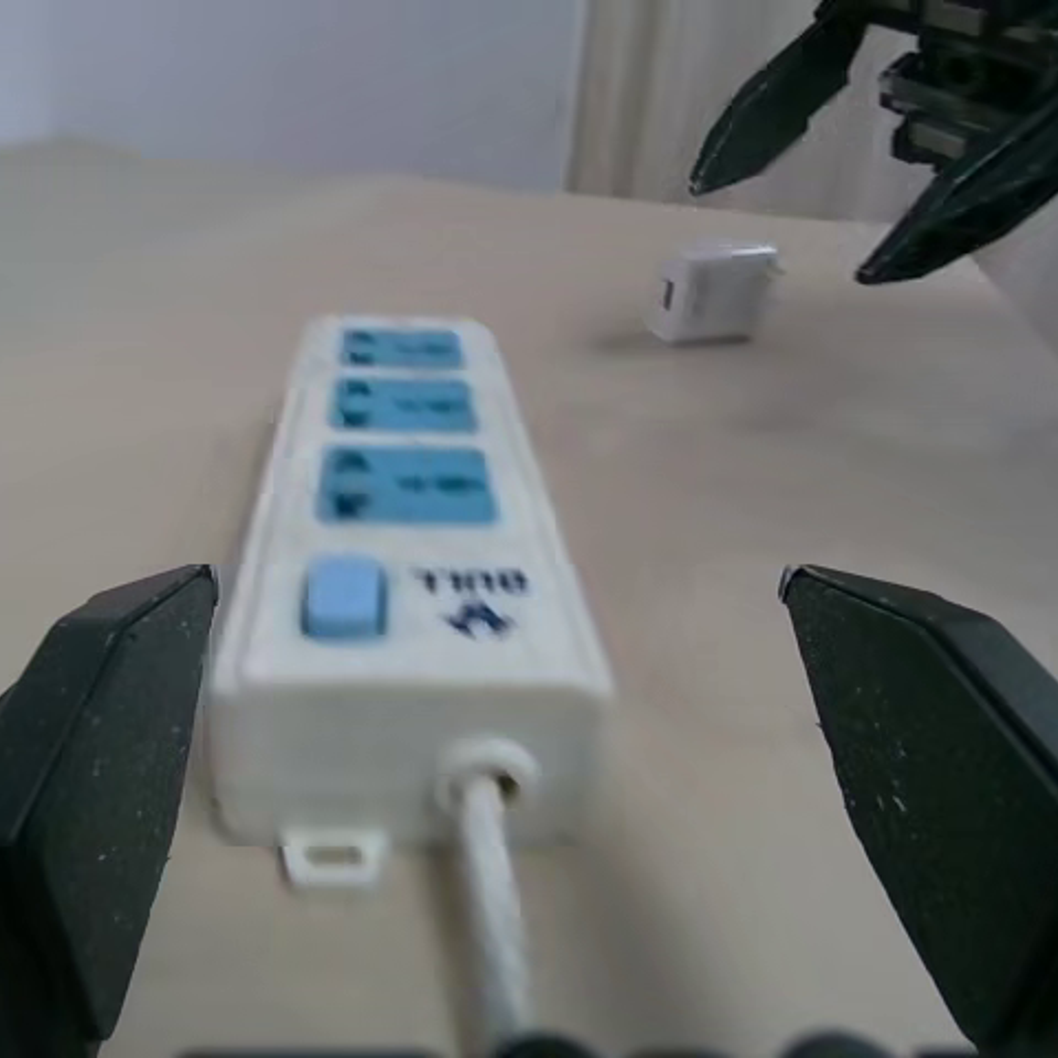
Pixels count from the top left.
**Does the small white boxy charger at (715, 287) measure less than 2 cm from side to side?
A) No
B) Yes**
A

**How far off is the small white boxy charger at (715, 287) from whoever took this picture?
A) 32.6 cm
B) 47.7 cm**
A

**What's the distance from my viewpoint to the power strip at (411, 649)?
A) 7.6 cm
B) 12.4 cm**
B

